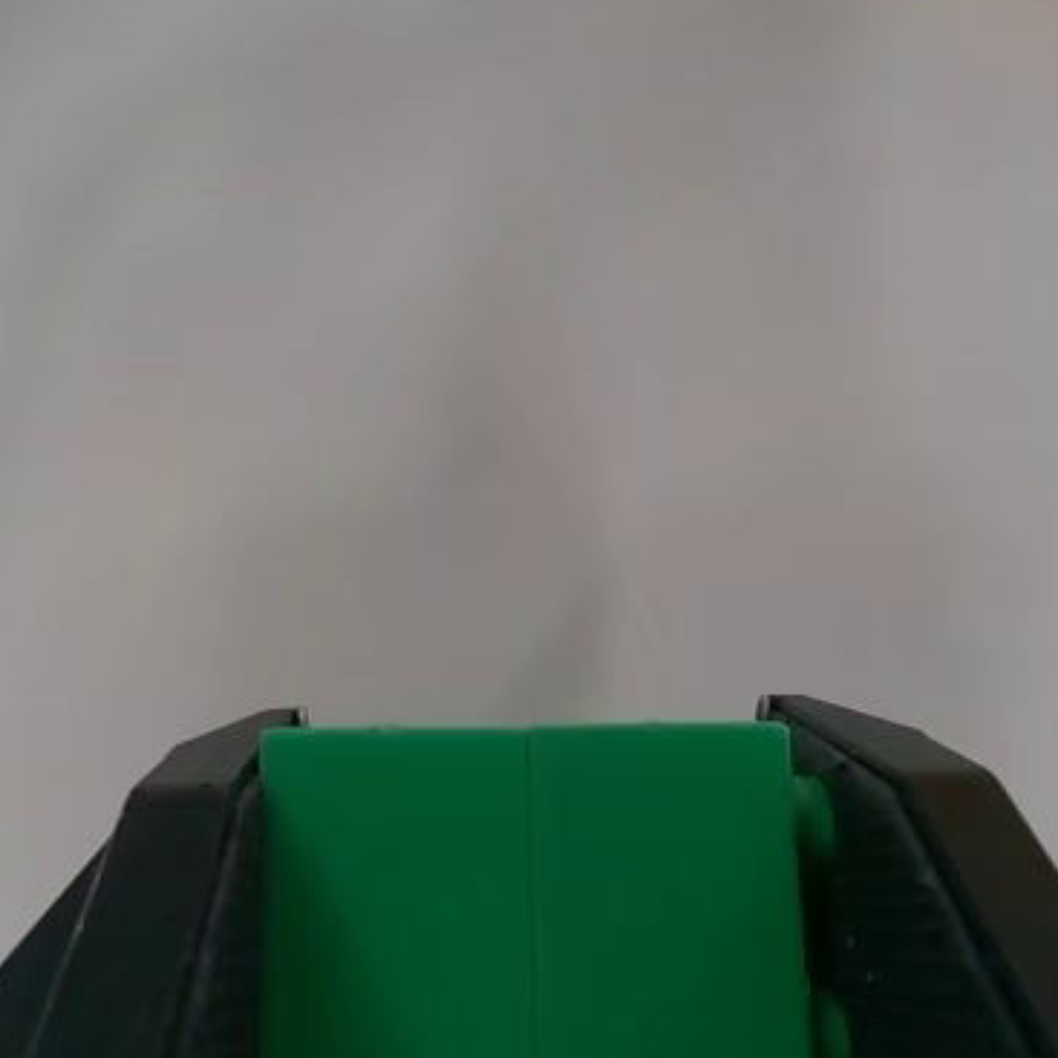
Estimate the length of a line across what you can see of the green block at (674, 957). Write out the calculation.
True size ≈ 1.8 cm
Edges: (537, 961), (802, 954)
Size in pixels = sqrt((802 - 537)^2 + (961 - 954)^2) = 265 px
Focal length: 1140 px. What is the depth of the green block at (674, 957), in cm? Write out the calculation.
Depth = focal length * true size / size in pixels = 1140 * 1.8 / 265 = 7.7 cm
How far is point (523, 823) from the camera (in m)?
0.081
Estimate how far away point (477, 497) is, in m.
0.152
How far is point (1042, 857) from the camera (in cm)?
6.8
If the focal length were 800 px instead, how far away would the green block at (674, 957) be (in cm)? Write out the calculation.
Depth = focal length * true size / size in pixels = 800 * 1.8 / 265 = 5.4 cm
